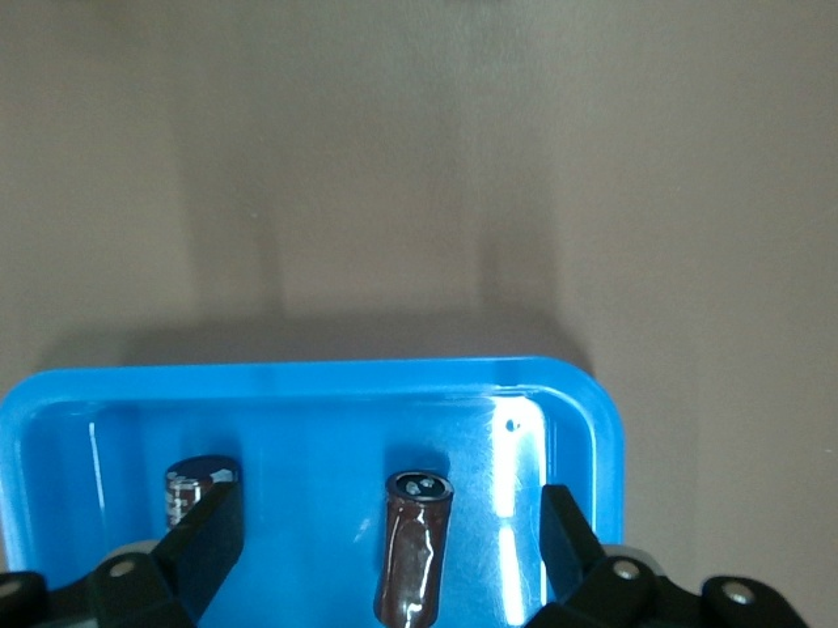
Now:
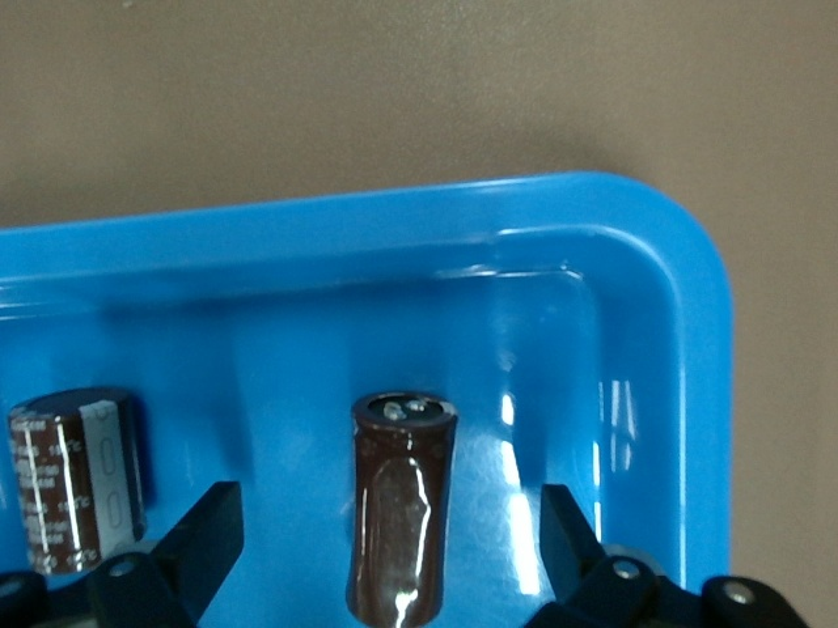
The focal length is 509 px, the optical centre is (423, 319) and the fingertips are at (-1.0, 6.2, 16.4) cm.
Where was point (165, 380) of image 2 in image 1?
[257, 451]
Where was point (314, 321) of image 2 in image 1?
[362, 420]
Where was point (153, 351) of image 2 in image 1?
[252, 433]
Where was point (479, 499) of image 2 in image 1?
[466, 545]
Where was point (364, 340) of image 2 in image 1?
[394, 435]
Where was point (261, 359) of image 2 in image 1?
[324, 442]
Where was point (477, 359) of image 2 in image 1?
[468, 452]
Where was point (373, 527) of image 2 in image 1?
[395, 562]
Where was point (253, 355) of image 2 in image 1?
[319, 439]
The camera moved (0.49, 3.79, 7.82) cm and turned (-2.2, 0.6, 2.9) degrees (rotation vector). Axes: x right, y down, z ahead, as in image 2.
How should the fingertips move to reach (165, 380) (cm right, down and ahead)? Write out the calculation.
Match in image 1: (257, 451)
Lens distortion: small
With the camera's turn undone = (257, 451) rotated by (2.2, -0.6, -2.9) degrees = (259, 439)
Disparity in x = 259 - 165 = 94 px
Pixels from centre = 259 - 423 = -164 px
Depth = (focal length * move right - pixels from centre * move ahead) / disparity = (509 * 0.49 - (-164) * 7.82) / 94 = (249.41 - (-1282.48)) / 94 = 1531.89 / 94 = 16.3 cm
Right of the camera = (x - centre x) * depth / focal length = (165 - 423) * 16.3 / 509 = -8.3 cm
Down from the camera = (y - centre y) * depth / focal length = (380 - 319) * 16.3 / 509 = 2.0 cm
From the fingertips = (right, down, depth) - fingertips = (-8.3, 2.0, 16.3) - (-1.0, 6.2, 16.4) = (-7.3, -4.2, -0.1) cm
Would closing now pinch that exact spot? no
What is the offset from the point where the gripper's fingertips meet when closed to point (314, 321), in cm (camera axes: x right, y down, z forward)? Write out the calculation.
Match in image 1: (362, 420)
Lens distortion: small
With the camera's turn undone = (362, 420) rotated by (2.2, -0.6, -2.9) degrees = (362, 403)
Disparity in y = 403 - 321 = 82 px
Pixels from centre = 403 - 319 = 84 px
Depth = (focal length * move down - pixels from centre * move ahead) / disparity = (509 * 3.79 - 84 * 7.82) / 82 = (1929.11 - 656.88) / 82 = 1272.23 / 82 = 15.5 cm
Right of the camera = (x - centre x) * depth / focal length = (314 - 423) * 15.5 / 509 = -3.3 cm
Down from the camera = (y - centre y) * depth / focal length = (321 - 319) * 15.5 / 509 = 0.1 cm
From the fingertips = (right, down, depth) - fingertips = (-3.3, 0.1, 15.5) - (-1.0, 6.2, 16.4) = (-2.3, -6.1, -0.9) cm
Would closing now pinch that exact spot? no
